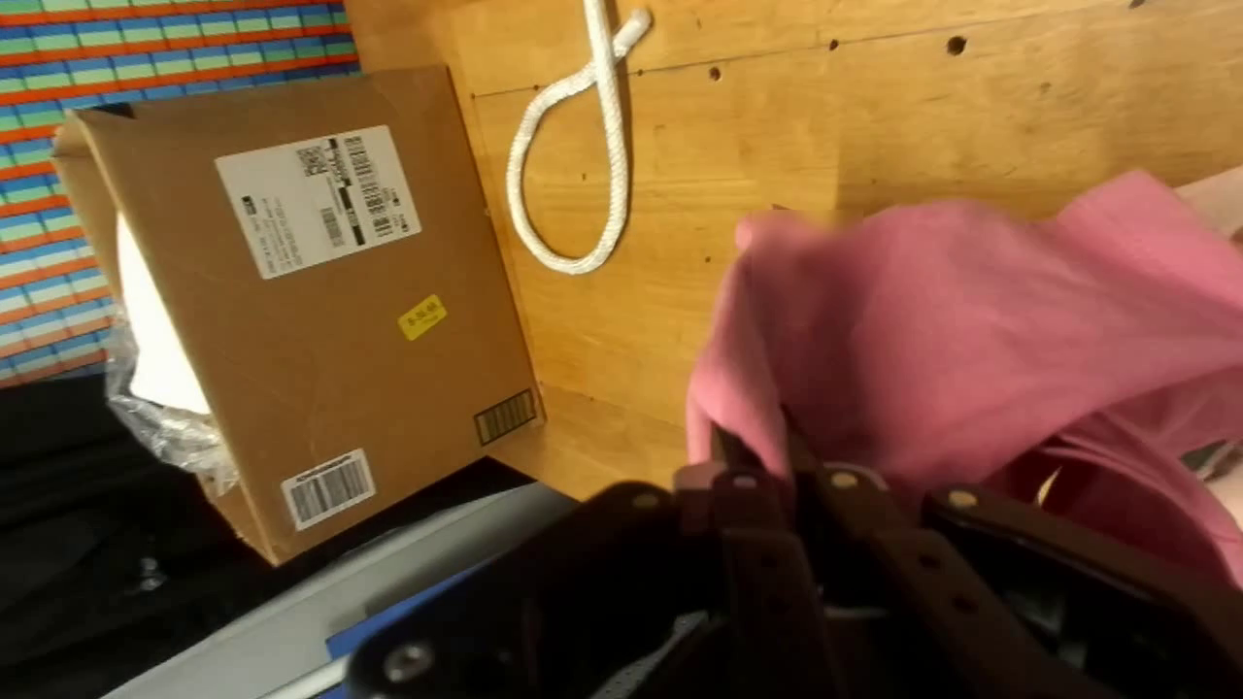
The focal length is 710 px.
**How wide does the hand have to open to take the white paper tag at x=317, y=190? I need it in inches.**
4.0 in

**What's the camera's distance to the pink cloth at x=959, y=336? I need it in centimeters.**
16.8 cm

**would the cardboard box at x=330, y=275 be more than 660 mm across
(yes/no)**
No

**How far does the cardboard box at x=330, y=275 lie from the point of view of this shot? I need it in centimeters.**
63.1 cm

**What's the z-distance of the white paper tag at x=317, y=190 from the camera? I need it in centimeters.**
61.6 cm

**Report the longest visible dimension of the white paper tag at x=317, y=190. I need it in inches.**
5.9 in

